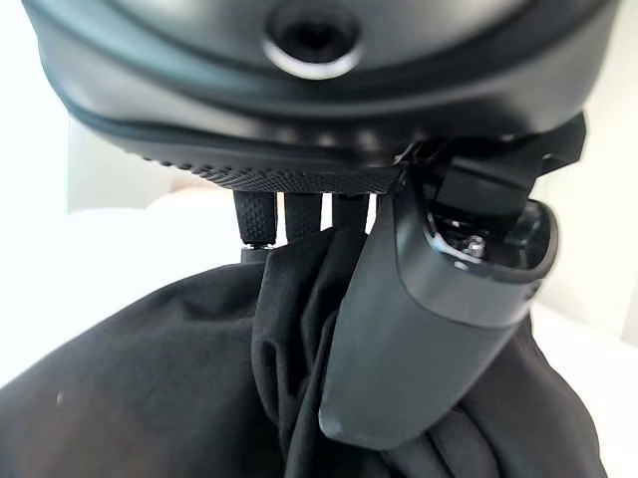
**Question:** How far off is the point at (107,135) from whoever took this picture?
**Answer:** 61 millimetres

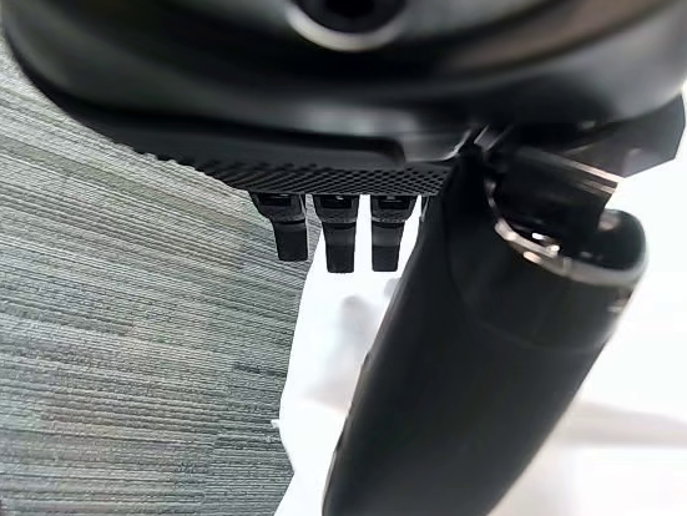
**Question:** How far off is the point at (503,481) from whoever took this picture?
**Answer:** 78 millimetres

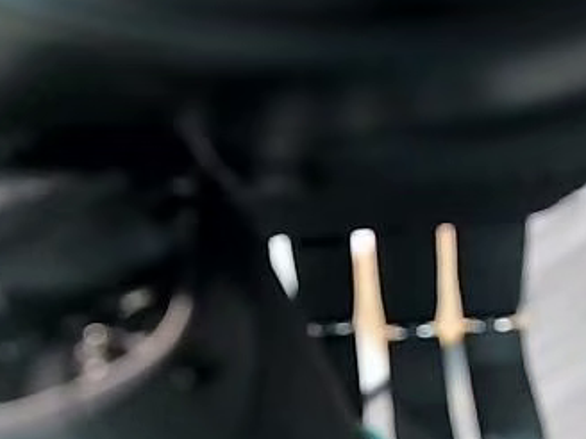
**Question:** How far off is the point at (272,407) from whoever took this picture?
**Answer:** 67 millimetres

